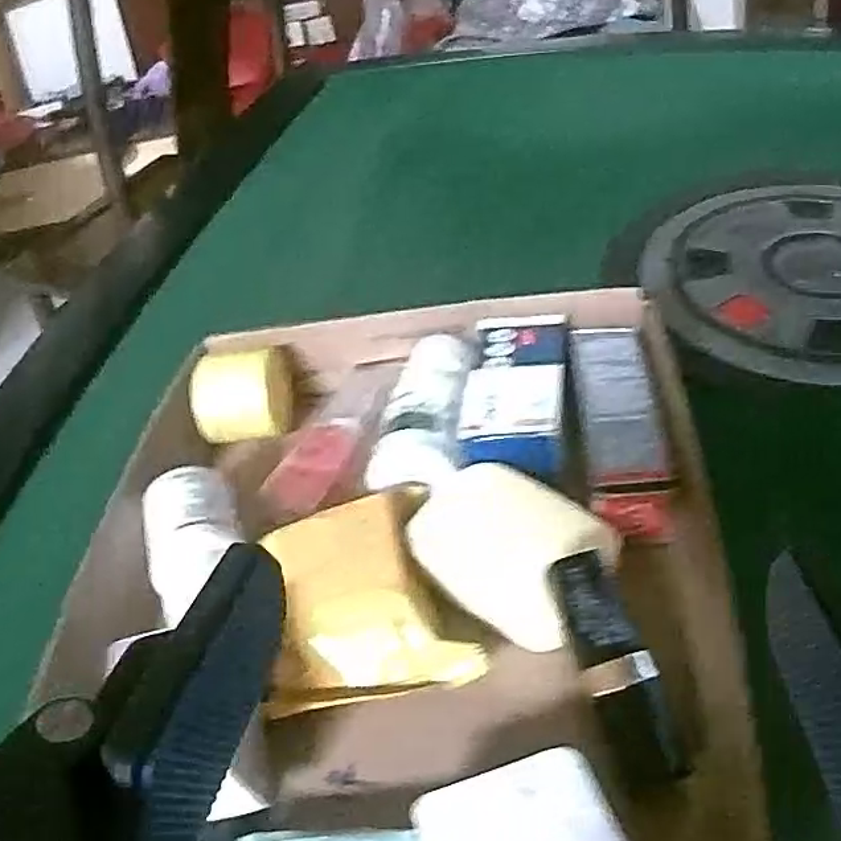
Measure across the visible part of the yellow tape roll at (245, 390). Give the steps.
True size: about 3.7 cm
Edges: (237, 353), (246, 439)
Size in the image = sqrt((246 - 237)^2 + (439 - 353)^2) = 86 px
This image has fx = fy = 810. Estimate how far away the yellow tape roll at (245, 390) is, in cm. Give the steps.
Distance = focal length * true size / size in the image = 810 * 3.7 / 86 = 34.8 cm
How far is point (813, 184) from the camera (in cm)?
47.1
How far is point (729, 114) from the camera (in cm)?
56.7
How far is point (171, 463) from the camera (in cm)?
30.9
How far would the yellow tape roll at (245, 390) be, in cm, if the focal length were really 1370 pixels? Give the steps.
Distance = focal length * true size / size in the image = 1370 * 3.7 / 86 = 58.9 cm
